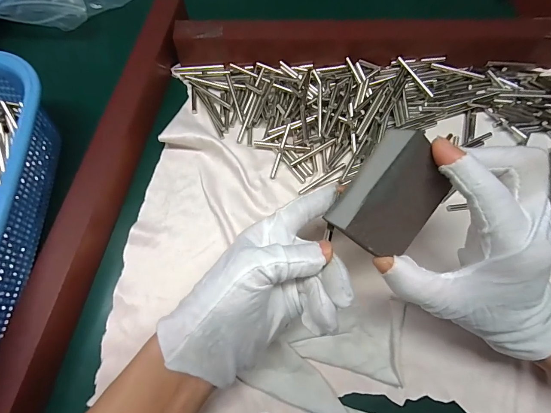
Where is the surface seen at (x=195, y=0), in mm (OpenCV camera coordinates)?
(-111, -282, 416)

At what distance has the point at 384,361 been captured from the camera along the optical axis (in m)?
0.23

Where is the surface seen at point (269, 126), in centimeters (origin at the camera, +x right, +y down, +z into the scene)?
(-0.7, -7.9, 30.6)

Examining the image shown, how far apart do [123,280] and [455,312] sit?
240 millimetres

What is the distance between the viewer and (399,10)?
0.48m

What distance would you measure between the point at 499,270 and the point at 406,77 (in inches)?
8.77

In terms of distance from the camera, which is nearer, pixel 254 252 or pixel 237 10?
pixel 254 252

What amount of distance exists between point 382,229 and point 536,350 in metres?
0.12

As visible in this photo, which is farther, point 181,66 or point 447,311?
point 181,66

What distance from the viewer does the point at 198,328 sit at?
164 millimetres

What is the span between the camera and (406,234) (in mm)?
193

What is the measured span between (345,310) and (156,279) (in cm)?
15.6

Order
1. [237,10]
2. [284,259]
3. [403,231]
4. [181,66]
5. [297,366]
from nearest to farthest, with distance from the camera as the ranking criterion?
[284,259]
[403,231]
[297,366]
[181,66]
[237,10]

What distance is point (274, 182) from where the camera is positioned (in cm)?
28.6

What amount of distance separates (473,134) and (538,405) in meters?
0.23

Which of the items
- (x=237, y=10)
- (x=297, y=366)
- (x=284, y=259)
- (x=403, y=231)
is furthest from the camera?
(x=237, y=10)

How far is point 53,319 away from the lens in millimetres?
205

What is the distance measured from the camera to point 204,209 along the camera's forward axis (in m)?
0.27

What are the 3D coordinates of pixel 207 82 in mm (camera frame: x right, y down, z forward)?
(-72, -128, 314)

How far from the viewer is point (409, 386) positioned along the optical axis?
0.760 feet

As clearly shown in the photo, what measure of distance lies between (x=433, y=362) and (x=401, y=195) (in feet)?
0.49

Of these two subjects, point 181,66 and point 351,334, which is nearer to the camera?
point 351,334

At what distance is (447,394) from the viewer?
0.23 metres
